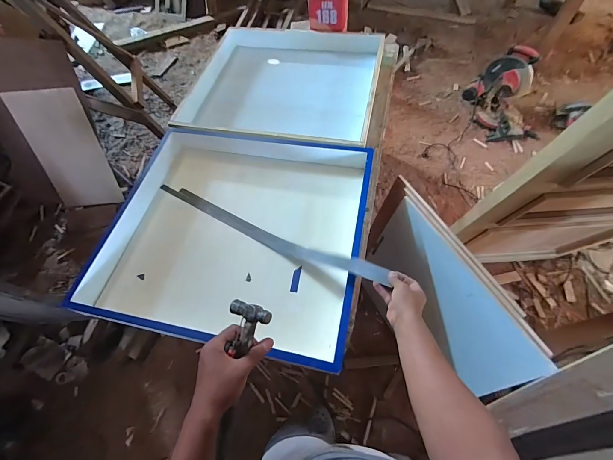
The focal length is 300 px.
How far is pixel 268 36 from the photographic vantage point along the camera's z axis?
148.7cm

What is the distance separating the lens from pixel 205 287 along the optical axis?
0.892m

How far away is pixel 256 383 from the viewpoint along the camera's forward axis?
142.8 cm

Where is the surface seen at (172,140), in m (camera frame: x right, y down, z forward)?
(-0.519, -0.346, 1.153)

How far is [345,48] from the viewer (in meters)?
1.473

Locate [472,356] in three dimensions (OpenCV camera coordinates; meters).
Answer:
(0.622, 0.473, 1.112)

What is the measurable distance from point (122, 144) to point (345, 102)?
193.2 centimetres

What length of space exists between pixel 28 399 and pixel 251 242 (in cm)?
150.7

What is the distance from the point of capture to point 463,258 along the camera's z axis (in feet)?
3.502

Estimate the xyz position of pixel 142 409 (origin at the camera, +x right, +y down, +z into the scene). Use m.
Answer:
(-0.817, 0.898, 1.483)

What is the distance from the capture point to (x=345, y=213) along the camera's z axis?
3.441 feet

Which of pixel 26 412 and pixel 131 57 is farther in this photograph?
pixel 131 57

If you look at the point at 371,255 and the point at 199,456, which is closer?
the point at 199,456

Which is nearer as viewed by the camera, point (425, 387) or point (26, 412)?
point (425, 387)

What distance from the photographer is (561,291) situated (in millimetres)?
1580

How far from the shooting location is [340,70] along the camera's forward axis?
1.411 meters

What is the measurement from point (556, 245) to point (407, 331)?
1356mm

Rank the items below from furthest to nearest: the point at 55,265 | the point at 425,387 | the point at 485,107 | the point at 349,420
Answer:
the point at 485,107
the point at 55,265
the point at 349,420
the point at 425,387

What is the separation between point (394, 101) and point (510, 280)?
1.608 m

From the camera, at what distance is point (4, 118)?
175.6 cm

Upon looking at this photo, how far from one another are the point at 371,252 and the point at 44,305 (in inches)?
57.95

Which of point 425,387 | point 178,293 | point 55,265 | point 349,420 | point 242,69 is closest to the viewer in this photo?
point 425,387

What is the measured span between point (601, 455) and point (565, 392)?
324mm
